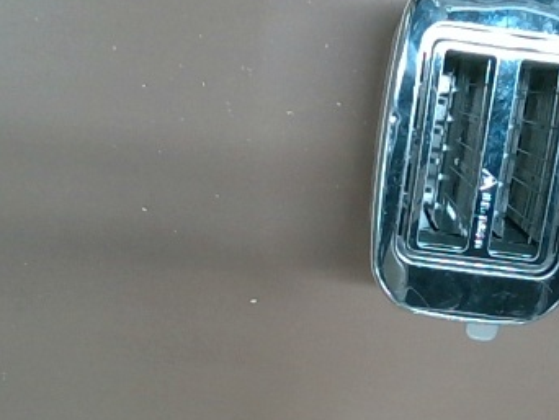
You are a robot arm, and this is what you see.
From the camera, how far is the toaster at column 496, row 183, in meters? Just the number. -> 0.430
point column 525, row 141 further from lens than point column 450, row 370 -> no
I'd like to know which is nearer the camera: point column 273, row 404 or point column 484, row 311. -> point column 484, row 311
How much distance separates the camera from point column 342, row 167, in meters? Just the number. -> 0.617
